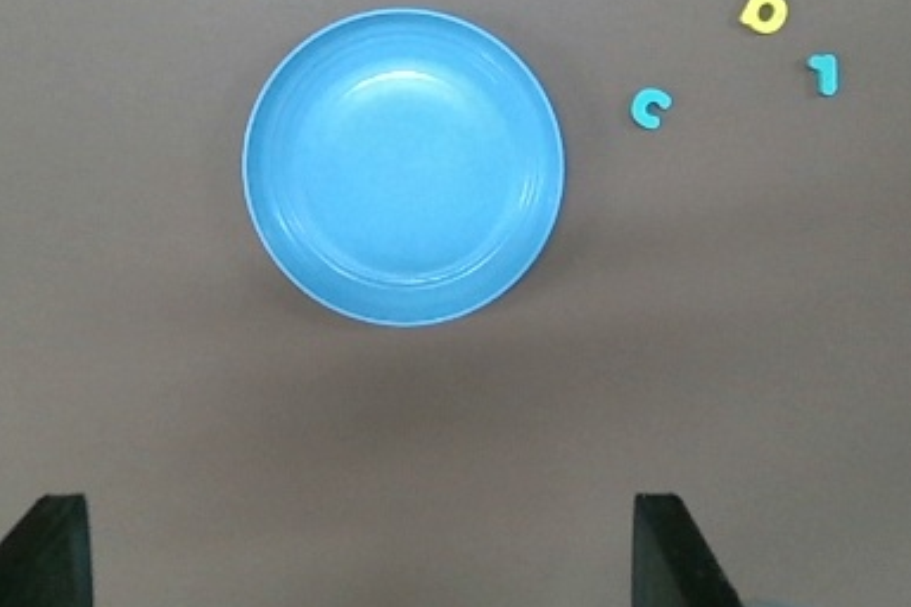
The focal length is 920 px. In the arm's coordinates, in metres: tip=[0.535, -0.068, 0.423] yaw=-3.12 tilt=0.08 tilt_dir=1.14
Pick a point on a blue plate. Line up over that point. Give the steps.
Blue plate: at (404, 167)
Where the gripper would land: (430, 156)
Error right in the picture: about -0.016 m
Error up in the picture: about -0.007 m
Picture right, in the arm's axes = (cos(yaw), sin(yaw)) = (cos(-3.12), sin(-3.12)) = (-1.000, -0.022)
Picture up, in the arm's axes = (-sin(yaw), cos(yaw)) = (0.022, -1.000)
Move = error right * picture right + error up * picture up = -0.016 * (-1.000, -0.022) + (-0.007) * (0.022, -1.000) = (0.016, 0.007) m
New position = tip + move = (0.535, -0.068) + (0.016, 0.007) = (0.551, -0.061) m
Distance to move = sqrt(0.016^2 + 0.007^2) = 0.017 m
Lined up before the move (within 0.02 m)? 0.017 < 0.02, so yes
